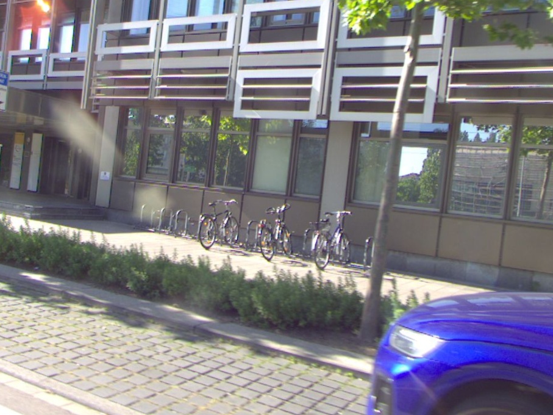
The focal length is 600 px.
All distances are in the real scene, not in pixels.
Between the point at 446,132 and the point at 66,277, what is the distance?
36.1ft

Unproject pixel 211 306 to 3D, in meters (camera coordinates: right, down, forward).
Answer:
(-0.80, 1.17, 7.28)

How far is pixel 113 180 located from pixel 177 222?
383cm

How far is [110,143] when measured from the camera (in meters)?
17.9

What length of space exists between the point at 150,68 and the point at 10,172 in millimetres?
11860

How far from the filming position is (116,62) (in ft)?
54.1

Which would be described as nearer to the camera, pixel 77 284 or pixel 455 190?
pixel 77 284

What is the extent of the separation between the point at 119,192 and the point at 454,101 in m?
9.92

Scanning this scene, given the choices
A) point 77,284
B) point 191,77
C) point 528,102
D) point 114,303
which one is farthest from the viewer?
point 191,77

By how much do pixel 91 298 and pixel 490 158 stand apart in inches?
359

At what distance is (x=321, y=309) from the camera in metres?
6.77

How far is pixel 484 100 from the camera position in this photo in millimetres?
11855

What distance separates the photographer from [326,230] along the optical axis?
47.3ft

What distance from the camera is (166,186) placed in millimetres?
16753

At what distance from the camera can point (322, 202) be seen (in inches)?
571

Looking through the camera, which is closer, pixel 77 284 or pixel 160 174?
pixel 77 284

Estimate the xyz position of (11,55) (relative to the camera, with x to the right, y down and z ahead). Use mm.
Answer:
(-10287, -5658, 22564)

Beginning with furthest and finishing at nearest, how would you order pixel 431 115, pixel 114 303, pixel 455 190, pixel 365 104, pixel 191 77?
pixel 191 77 > pixel 365 104 > pixel 455 190 > pixel 431 115 > pixel 114 303

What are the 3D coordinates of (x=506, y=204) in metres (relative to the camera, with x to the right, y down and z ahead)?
(4.62, -0.05, 12.68)

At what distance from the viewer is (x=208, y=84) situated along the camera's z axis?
53.3ft

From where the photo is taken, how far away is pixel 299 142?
1507 cm

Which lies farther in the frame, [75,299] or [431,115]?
[431,115]

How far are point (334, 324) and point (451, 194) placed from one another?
713 centimetres
